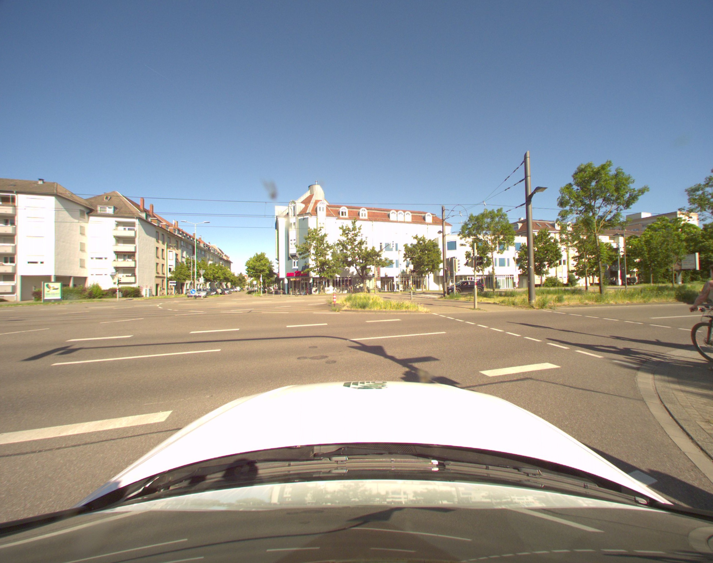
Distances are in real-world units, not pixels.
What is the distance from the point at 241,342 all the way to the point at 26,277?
177ft

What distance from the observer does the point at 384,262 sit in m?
44.7

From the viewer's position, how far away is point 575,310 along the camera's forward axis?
13.1 m

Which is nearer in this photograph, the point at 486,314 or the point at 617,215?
the point at 486,314

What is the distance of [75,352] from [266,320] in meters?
5.55

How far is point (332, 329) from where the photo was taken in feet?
28.5

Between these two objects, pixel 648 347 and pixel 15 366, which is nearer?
pixel 15 366

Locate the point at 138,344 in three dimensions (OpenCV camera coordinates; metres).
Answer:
(-5.84, 1.67, 6.99)

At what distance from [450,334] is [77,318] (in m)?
18.3

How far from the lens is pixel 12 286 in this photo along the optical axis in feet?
118

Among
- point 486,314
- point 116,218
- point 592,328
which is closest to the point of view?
point 592,328

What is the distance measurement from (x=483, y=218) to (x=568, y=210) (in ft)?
26.0

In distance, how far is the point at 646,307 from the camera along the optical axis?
13.7m

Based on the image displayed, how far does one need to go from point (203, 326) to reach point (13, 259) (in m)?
51.4

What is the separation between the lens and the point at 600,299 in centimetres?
1470

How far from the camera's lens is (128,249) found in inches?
1797

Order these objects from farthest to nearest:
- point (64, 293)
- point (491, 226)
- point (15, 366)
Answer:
point (64, 293)
point (491, 226)
point (15, 366)

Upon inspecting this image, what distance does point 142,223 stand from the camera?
48926 mm

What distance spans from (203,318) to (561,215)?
20.2 meters

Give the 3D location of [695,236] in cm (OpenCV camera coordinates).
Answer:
(5805, -745, 4638)

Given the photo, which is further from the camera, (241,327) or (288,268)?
(288,268)

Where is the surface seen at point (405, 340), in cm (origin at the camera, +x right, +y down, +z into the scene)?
(114, 154, 686)

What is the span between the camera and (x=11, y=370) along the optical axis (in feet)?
16.3
